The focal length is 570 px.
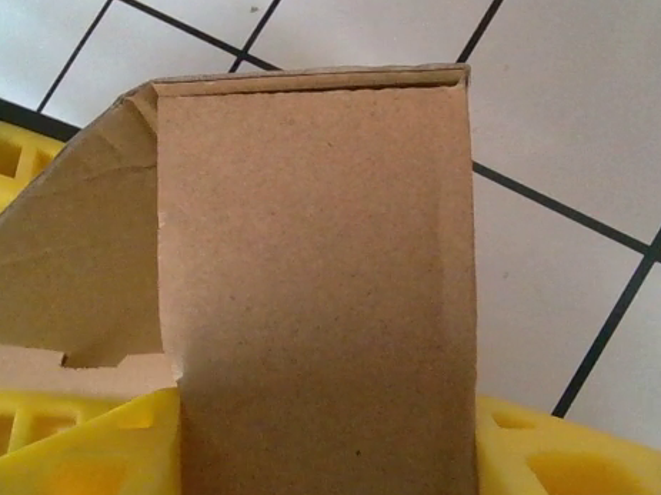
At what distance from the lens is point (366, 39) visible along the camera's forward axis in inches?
10.06

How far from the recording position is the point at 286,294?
84 millimetres

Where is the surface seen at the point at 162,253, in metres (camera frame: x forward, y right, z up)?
(0.087, -0.026, -0.001)

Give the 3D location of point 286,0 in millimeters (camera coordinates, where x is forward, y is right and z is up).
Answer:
(273, -22, 123)

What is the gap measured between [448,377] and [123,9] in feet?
0.987

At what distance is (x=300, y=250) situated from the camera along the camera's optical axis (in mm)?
85

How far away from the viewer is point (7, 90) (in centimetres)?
32.0

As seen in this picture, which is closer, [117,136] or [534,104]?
[117,136]

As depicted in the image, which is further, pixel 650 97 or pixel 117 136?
pixel 650 97

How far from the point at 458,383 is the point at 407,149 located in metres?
0.035

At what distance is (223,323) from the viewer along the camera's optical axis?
0.085 metres

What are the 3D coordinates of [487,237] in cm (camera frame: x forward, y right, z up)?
(22.3, 6.1, 0.4)

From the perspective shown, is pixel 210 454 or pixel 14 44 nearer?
pixel 210 454

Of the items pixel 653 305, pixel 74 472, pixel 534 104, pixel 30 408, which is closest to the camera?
pixel 74 472

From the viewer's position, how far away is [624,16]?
0.731 feet

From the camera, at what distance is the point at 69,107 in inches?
11.92

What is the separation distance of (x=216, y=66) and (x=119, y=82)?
0.059 metres

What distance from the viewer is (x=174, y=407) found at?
0.279 feet

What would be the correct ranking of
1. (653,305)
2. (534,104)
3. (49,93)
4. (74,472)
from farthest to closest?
1. (49,93)
2. (534,104)
3. (653,305)
4. (74,472)

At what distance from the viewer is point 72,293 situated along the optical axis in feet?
0.349

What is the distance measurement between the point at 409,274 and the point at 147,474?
0.043 meters

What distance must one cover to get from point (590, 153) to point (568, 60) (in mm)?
41

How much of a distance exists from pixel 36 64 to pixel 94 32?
4.2 centimetres
